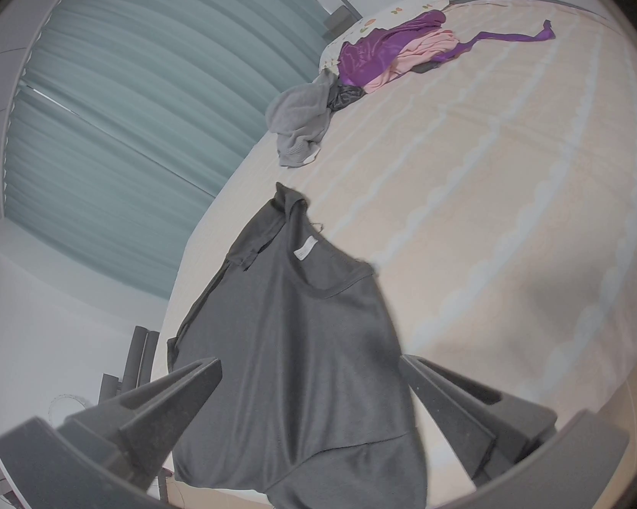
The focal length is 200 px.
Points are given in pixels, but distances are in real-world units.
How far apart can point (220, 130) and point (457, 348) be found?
1.716 metres

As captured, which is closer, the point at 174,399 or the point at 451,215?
the point at 174,399

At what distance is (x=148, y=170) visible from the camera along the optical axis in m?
1.204

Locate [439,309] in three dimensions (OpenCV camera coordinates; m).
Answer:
(0.088, 0.039, 0.127)

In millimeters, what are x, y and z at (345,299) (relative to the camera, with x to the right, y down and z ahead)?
(25, 42, 183)

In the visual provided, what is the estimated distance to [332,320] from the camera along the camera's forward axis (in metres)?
0.181

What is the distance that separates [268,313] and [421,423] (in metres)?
0.206

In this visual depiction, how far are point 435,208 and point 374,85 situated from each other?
0.369m

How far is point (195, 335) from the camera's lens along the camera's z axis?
409mm

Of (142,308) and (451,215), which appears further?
(142,308)

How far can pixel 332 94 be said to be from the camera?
41.0cm

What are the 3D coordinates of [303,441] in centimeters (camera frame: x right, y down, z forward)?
(-1.1, 16.4, 13.2)

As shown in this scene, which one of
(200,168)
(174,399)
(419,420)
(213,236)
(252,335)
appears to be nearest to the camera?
(174,399)

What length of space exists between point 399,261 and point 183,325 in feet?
1.900

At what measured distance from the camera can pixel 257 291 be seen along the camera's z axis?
29.1cm

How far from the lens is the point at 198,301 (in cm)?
44.7

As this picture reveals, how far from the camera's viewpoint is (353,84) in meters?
0.371

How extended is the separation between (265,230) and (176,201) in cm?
167.0

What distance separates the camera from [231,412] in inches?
8.14

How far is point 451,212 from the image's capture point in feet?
0.492

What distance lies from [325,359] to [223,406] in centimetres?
20.2

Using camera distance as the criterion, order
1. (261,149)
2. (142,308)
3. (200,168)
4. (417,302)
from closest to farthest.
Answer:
(417,302) < (261,149) < (200,168) < (142,308)

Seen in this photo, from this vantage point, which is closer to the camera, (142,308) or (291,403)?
(291,403)
